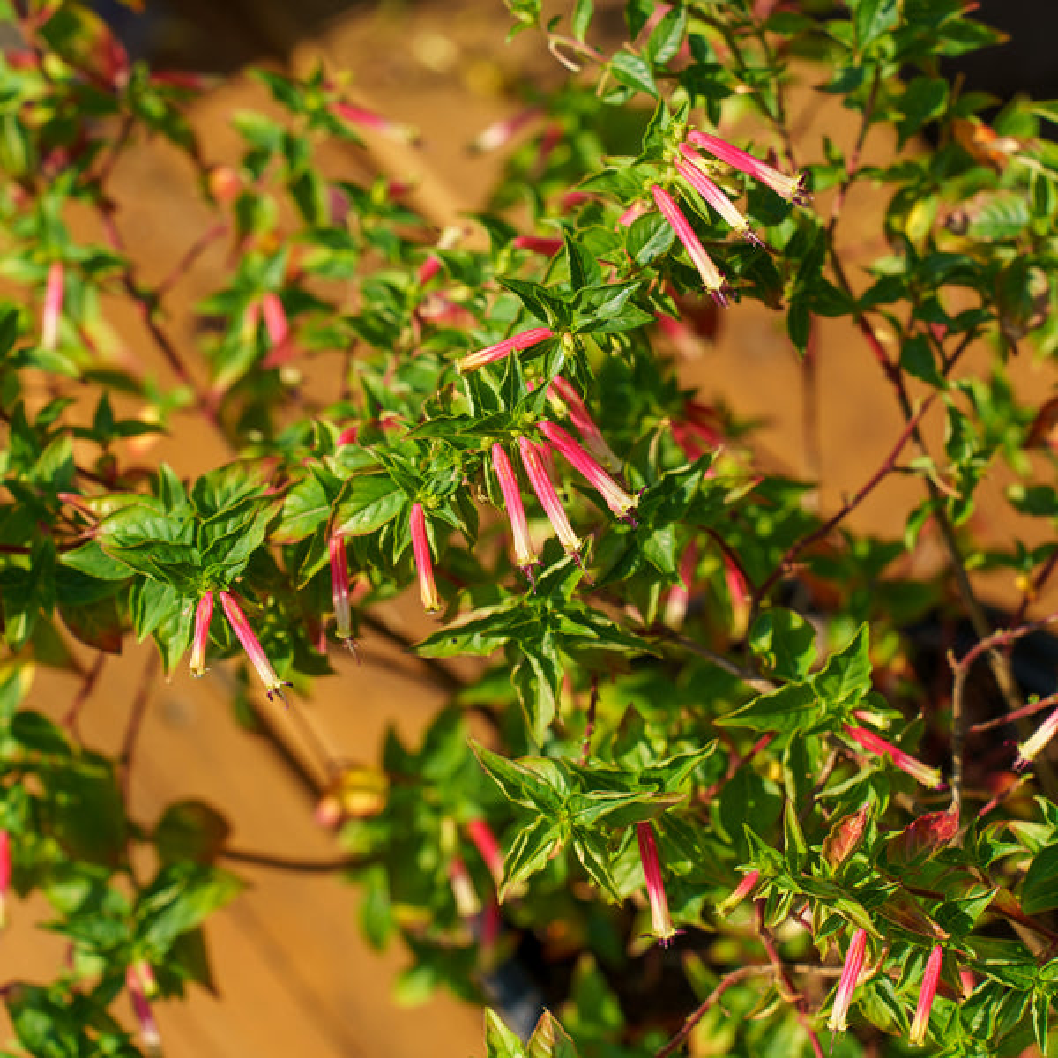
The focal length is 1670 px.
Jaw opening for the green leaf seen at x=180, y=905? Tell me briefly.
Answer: Looks like 1.4cm.
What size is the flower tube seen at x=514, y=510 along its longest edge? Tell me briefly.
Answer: Around 2.3cm, longest side.
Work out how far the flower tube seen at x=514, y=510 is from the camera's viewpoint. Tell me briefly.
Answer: Roughly 26.5cm.
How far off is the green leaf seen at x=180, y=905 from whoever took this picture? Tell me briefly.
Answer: 35.7cm from the camera.
